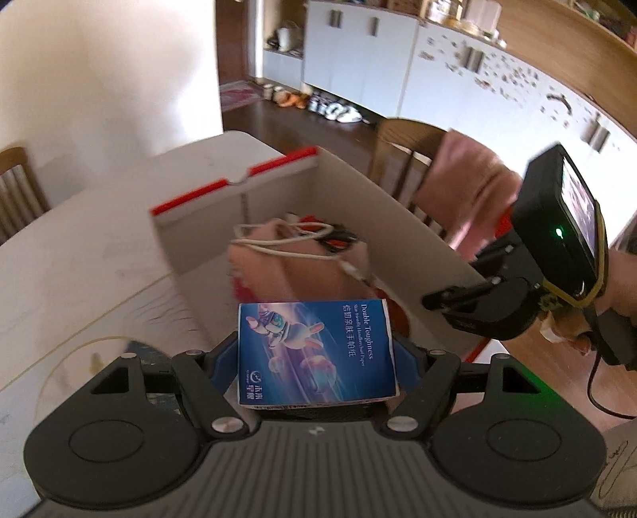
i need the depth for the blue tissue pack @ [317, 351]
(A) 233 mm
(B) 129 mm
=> (B)
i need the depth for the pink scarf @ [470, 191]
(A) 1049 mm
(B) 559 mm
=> (B)
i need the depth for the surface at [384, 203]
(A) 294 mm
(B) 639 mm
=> (A)
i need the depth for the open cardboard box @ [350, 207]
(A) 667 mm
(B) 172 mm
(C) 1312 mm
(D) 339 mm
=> (D)
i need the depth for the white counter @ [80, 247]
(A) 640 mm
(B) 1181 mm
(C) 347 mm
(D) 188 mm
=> (C)
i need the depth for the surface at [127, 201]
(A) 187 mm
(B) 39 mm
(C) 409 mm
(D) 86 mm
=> (C)
